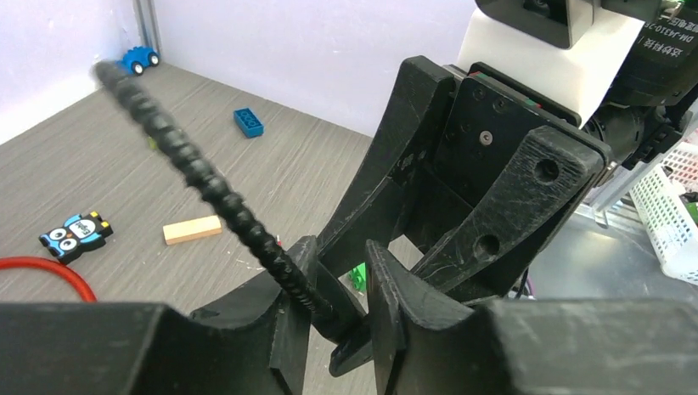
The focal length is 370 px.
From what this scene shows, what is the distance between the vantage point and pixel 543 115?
0.13 metres

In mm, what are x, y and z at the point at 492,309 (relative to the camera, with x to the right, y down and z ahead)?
(14, 11, 35)

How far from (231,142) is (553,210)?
2.079ft

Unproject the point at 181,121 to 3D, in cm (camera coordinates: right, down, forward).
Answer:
(-31.6, -14.2, 68.7)

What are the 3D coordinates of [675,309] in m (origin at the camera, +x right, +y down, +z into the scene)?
(0.031, 0.011, 0.035)

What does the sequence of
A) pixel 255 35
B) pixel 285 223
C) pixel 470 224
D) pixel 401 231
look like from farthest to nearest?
pixel 255 35
pixel 285 223
pixel 401 231
pixel 470 224

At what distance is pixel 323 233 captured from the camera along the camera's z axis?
166mm

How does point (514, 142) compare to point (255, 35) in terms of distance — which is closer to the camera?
point (514, 142)

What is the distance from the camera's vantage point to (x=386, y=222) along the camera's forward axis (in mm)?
182

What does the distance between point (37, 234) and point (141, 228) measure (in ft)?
0.41

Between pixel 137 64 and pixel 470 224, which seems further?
pixel 137 64

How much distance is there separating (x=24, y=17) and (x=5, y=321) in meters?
0.77

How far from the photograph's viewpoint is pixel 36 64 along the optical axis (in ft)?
1.99

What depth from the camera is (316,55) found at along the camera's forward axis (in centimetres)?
72.0

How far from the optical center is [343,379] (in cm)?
43.0

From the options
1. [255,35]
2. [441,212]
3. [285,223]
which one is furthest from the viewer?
[255,35]

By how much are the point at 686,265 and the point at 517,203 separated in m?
0.72

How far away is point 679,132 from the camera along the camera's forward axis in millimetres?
216

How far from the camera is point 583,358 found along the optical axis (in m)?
0.03

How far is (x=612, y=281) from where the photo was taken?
0.62 m

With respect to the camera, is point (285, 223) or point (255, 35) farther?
point (255, 35)

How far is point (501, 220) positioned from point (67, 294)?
50.9 centimetres

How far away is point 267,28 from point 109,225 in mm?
464
